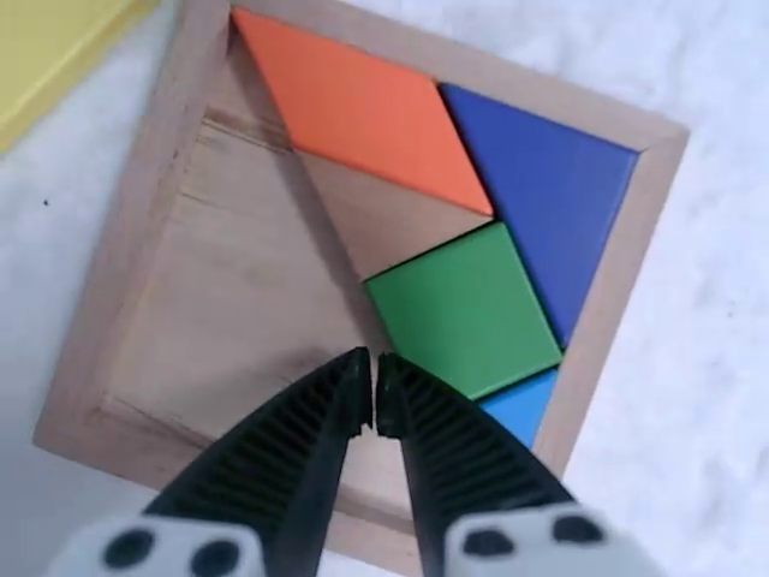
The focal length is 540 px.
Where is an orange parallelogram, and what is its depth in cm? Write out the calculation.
Location: (355, 101)
Edge pixels: (344, 165), (382, 59)
Size in the image = √((382 - 344)² + (165 - 59)²) = 113 px
Actual size ≈ 2.5 cm
Distance from the camera = focal length · actual size / size in the image = 540 · 2.5 / 113 = 11.9 cm
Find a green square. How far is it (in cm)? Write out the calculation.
Location: (463, 307)
Edge pixels: (432, 249), (495, 390)
Size in the image = √((495 - 432)² + (390 - 249)²) = 154 px
Actual size ≈ 3.6 cm
Distance from the camera = focal length · actual size / size in the image = 540 · 3.6 / 154 = 12.6 cm
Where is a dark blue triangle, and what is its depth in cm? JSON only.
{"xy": [547, 194], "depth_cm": 12.5}
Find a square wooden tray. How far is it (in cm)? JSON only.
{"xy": [145, 230], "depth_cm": 13.1}
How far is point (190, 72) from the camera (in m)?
0.128
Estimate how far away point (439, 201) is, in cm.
12.6
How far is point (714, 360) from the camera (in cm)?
13.6
